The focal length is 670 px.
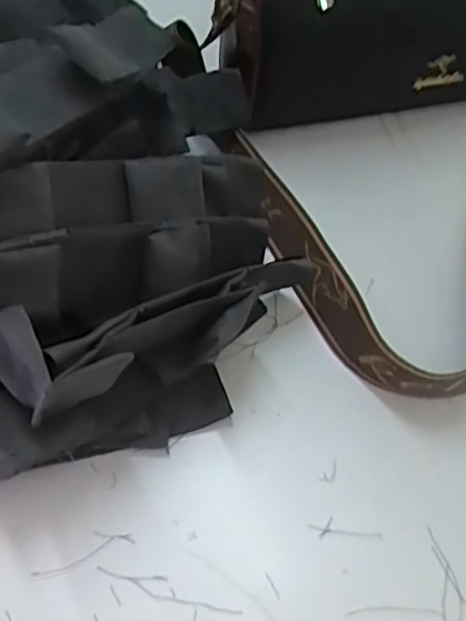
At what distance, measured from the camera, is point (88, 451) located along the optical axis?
376 mm

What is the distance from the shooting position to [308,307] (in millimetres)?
447

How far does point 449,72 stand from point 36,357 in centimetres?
43.6

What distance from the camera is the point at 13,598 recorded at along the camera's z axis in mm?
327

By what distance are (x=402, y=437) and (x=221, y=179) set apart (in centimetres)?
20.1

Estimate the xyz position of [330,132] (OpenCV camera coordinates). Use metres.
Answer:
(0.085, -0.154, 0.584)

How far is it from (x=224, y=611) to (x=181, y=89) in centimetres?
38.3

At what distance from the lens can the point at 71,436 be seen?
1.123 feet

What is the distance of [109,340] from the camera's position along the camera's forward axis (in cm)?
33.0

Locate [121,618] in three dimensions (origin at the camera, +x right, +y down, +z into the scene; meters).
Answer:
(-0.055, 0.153, 0.324)

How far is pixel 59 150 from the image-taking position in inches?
15.50

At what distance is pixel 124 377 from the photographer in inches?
14.45

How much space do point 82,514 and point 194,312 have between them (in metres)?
0.126

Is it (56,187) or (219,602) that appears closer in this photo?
(219,602)

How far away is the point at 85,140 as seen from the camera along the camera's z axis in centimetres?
41.5

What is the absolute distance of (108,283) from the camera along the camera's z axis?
14.62 inches

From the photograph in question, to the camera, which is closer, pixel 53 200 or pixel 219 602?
pixel 219 602

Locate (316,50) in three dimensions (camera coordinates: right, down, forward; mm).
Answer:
(64, -199, 518)

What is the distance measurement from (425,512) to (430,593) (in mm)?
43

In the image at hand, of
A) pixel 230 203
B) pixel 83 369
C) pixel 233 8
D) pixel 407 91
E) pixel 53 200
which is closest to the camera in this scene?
pixel 83 369

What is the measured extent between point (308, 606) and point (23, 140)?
280 millimetres

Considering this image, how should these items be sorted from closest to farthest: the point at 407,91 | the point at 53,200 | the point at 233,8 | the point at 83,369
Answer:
1. the point at 83,369
2. the point at 53,200
3. the point at 233,8
4. the point at 407,91

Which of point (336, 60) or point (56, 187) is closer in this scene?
point (56, 187)
